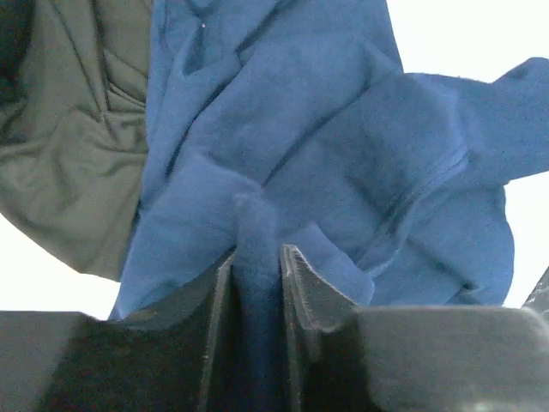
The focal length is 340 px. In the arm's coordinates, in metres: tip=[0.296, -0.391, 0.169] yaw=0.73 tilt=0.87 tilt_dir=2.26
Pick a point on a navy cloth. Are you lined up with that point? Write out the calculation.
Navy cloth: at (292, 132)
Spot straight below the gripper: (261, 252)
Error right in the picture ≈ 0.025 m
Error up in the picture ≈ 0.077 m
Picture right, in the arm's axes = (cos(yaw), sin(yaw)) = (cos(0.73), sin(0.73)) = (0.745, 0.667)
Picture up, in the arm's axes = (-sin(yaw), cos(yaw)) = (-0.667, 0.745)
Move = error right * picture right + error up * picture up = 0.025 * (0.745, 0.667) + 0.077 * (-0.667, 0.745) = (-0.033, 0.074) m
New position = tip + move = (0.296, -0.391) + (-0.033, 0.074) = (0.263, -0.317) m
Length of the move = sqrt((-0.033)^2 + 0.074^2) = 0.081 m
Lined up (within 0.02 m)? 0.081 >= 0.02, so no
